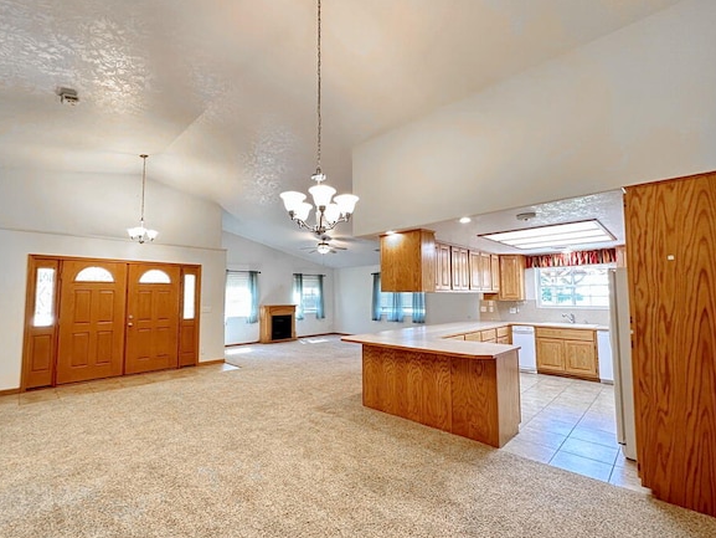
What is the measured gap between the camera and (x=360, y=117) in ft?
12.9

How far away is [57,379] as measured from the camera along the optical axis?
5.27 metres

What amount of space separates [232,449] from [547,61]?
434 cm

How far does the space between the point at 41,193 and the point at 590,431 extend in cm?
809

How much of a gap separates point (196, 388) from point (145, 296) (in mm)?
2250

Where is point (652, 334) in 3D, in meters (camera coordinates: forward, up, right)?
(2.45, -0.45, 2.00)

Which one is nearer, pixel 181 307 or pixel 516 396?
pixel 516 396

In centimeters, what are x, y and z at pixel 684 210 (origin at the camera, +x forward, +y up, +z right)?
(237, 38, 212)

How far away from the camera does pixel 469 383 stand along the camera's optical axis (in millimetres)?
3407

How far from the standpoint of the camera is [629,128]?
104 inches

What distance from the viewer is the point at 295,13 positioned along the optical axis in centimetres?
266

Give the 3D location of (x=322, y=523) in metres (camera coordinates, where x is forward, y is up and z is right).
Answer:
(2.06, -1.54, -0.22)

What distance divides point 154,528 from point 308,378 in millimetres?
3807

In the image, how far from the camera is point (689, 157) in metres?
2.40

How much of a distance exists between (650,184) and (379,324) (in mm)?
8812

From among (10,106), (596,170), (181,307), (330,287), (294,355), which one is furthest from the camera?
(330,287)

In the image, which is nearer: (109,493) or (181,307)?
(109,493)

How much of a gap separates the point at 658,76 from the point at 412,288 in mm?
2754

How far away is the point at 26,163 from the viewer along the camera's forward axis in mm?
4950

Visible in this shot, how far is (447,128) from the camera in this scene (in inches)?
145

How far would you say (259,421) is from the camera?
12.4 ft

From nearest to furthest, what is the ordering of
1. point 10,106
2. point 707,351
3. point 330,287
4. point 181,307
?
point 707,351 → point 10,106 → point 181,307 → point 330,287
